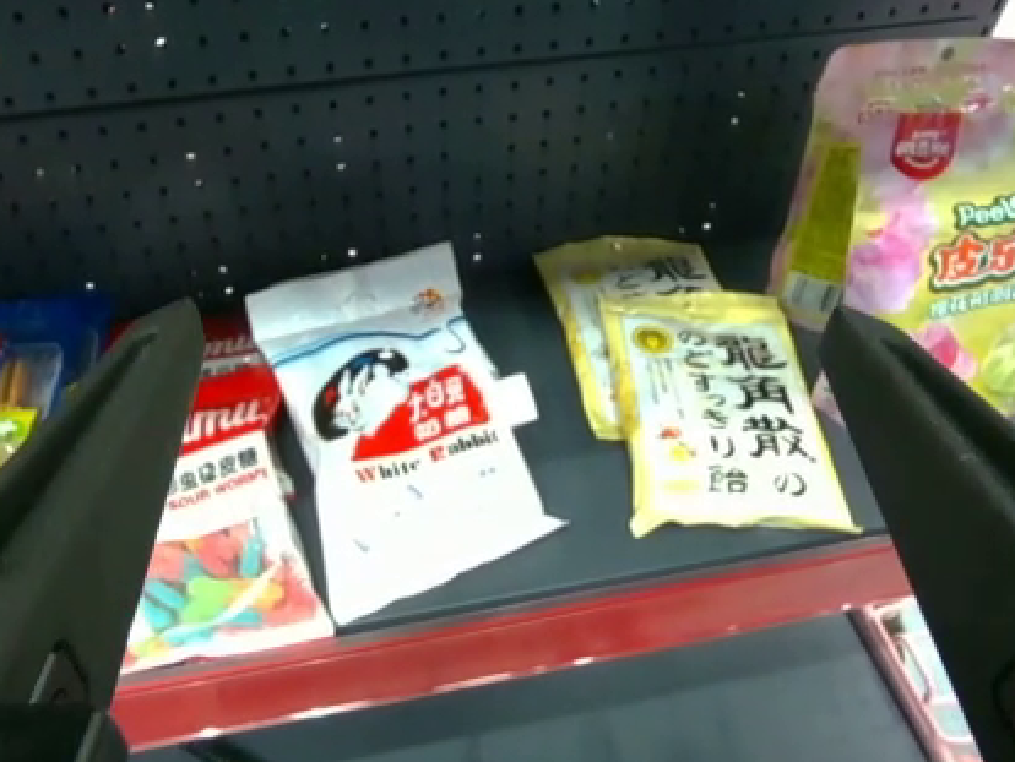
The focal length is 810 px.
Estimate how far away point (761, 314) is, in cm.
57.8
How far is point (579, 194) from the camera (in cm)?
62.3
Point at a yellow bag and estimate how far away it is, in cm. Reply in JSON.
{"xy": [734, 466], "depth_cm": 48.5}
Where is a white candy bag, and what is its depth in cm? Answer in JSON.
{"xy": [395, 393], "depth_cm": 49.8}
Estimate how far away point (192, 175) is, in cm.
54.9
